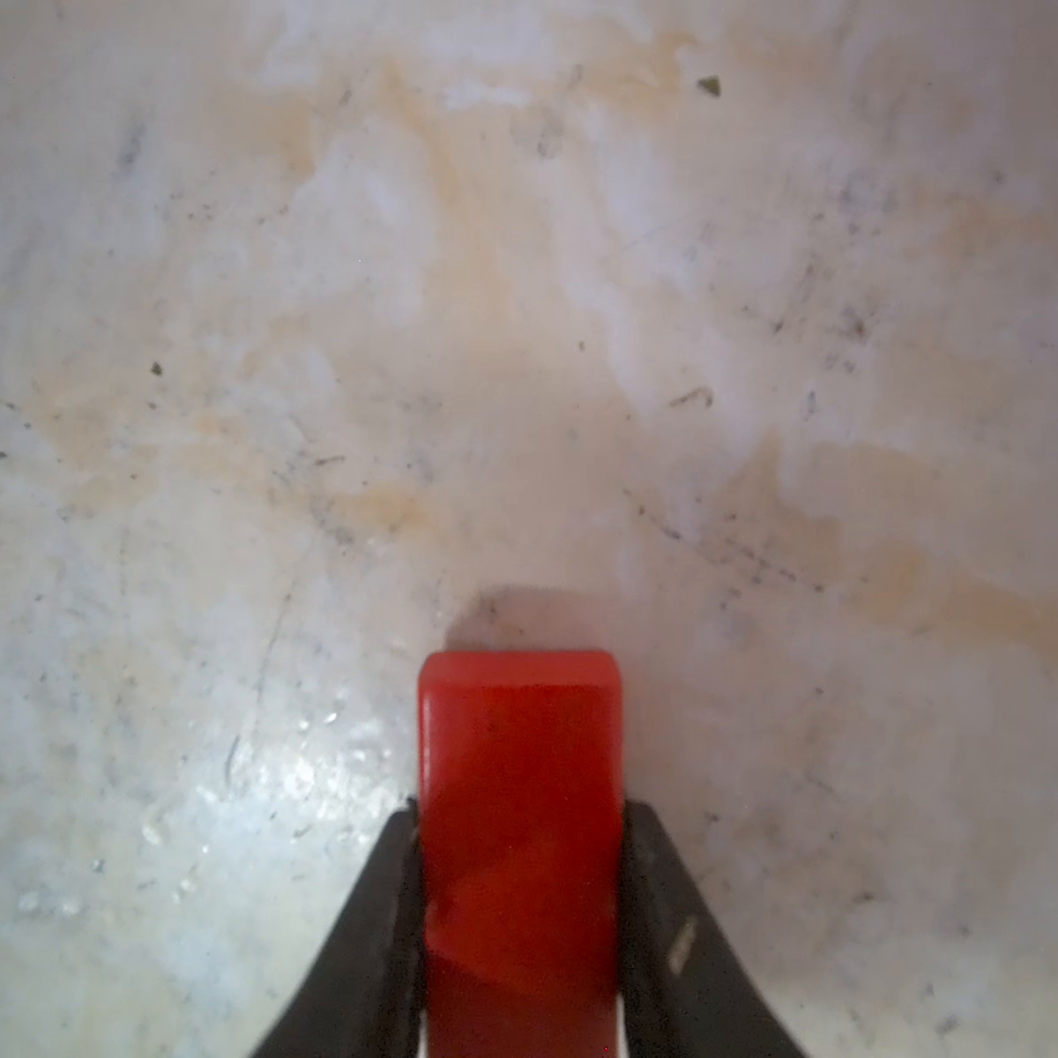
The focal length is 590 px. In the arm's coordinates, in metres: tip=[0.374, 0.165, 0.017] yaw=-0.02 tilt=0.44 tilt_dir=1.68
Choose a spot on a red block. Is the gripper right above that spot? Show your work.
Red block: at (520, 733)
Spot straight below the gripper: (515, 861)
Error right in the picture: about 0.001 m
Error up in the picture: about 0.023 m
Picture right, in the arm's axes = (cos(yaw), sin(yaw)) = (cos(-0.02), sin(-0.02)) = (1.000, -0.020)
Picture up, in the arm's axes = (-sin(yaw), cos(yaw)) = (0.020, 1.000)
Move = error right * picture right + error up * picture up = 0.001 * (1.000, -0.020) + 0.023 * (0.020, 1.000) = (0.001, 0.023) m
New position = tip + move = (0.374, 0.165) + (0.001, 0.023) = (0.375, 0.188) m
Length of the move = sqrt(0.001^2 + 0.023^2) = 0.023 m
Lined up (within 0.02 m)? 0.023 >= 0.02, so no
